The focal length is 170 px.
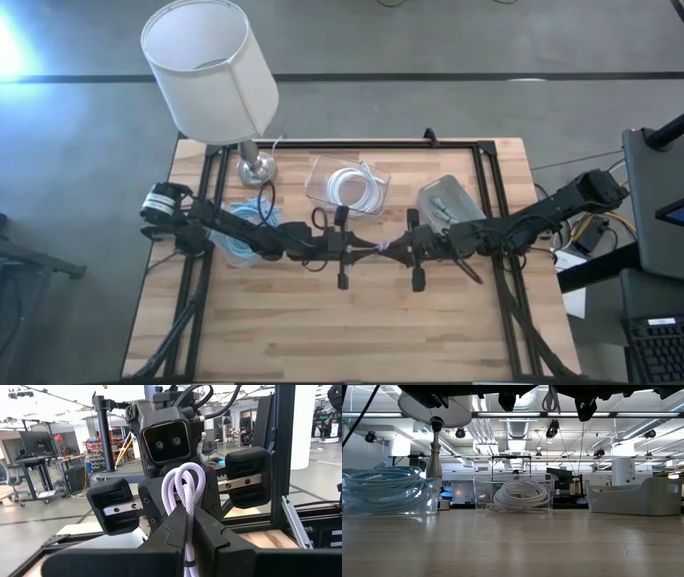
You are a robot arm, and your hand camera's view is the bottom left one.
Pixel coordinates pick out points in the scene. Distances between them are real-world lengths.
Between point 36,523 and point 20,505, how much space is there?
4.890 feet

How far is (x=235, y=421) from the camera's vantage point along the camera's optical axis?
4.639 meters

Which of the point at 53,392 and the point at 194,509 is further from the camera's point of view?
the point at 53,392

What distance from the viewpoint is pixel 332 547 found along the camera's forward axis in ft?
1.720

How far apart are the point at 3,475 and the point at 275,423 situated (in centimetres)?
479.7

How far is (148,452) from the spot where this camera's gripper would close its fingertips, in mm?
95

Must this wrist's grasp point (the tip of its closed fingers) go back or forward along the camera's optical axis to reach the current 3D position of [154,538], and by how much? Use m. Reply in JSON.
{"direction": "back", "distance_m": 0.044}

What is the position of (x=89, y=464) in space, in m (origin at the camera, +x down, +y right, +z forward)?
(-0.412, -1.901, 3.974)

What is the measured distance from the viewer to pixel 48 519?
2.999 meters

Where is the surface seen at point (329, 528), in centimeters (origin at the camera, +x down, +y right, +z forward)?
(13.9, 47.3, 51.6)

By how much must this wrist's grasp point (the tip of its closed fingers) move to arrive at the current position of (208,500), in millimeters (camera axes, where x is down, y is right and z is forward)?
(-2, 25, 59)

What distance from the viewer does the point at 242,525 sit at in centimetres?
52.8

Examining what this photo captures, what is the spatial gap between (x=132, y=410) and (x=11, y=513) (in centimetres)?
448.3

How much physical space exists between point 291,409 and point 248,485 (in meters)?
0.419

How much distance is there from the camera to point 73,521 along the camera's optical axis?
9.236 ft

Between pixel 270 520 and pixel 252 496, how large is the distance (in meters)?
0.412

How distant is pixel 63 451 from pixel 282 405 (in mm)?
4628

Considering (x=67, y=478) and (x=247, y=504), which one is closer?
(x=247, y=504)

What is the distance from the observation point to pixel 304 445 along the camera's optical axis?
391.5 cm

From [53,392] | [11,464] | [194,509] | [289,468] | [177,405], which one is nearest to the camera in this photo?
[194,509]

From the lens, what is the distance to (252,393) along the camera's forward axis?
4470 mm

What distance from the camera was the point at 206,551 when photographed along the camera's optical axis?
0.072 metres

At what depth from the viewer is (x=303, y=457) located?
397.7 cm

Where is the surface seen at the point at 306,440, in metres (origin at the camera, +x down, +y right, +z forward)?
(-0.953, 3.056, 3.887)

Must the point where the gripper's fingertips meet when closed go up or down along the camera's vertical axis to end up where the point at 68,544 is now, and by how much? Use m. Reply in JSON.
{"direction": "down", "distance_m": 0.180}

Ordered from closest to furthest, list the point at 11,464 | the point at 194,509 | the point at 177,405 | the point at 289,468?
the point at 194,509 < the point at 177,405 < the point at 289,468 < the point at 11,464
